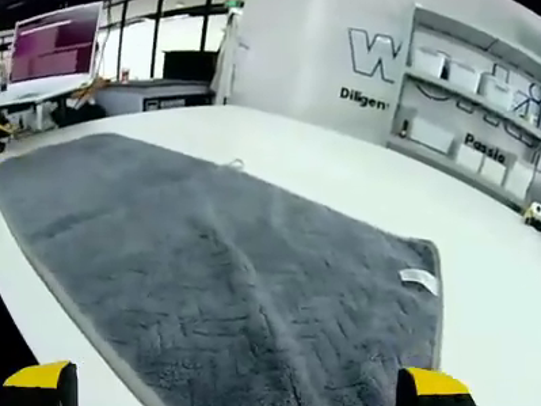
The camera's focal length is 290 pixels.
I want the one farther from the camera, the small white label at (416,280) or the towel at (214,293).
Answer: small white label
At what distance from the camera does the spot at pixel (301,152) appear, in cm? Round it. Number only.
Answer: 68
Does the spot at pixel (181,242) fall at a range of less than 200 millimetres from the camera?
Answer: Nope.
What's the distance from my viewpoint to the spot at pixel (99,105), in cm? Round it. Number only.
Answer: 231
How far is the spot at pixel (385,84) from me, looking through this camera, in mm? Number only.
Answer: 2431
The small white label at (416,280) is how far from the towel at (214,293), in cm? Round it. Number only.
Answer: 22
